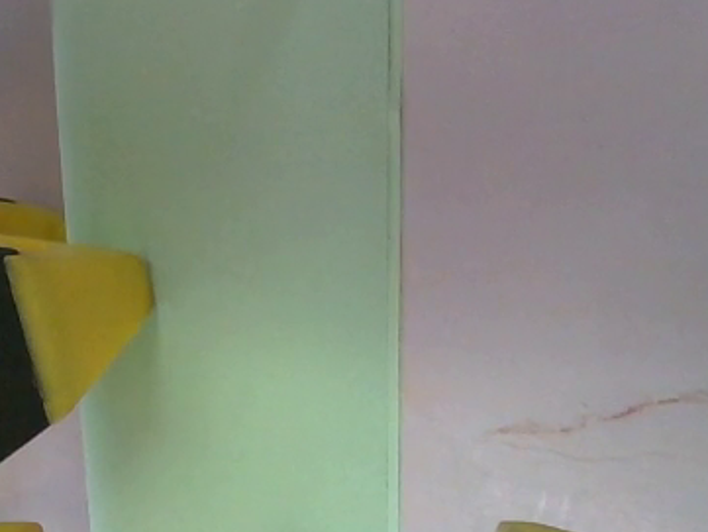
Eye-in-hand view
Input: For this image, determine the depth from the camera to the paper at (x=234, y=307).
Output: It's about 183 millimetres away.
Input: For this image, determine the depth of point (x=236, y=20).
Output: It's about 166 millimetres away.
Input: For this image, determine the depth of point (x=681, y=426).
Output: It's about 121 millimetres away.
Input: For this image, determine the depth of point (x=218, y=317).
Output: It's about 187 millimetres away.
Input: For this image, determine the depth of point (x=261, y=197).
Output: It's about 170 millimetres away.
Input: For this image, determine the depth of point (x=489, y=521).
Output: It's about 146 millimetres away.
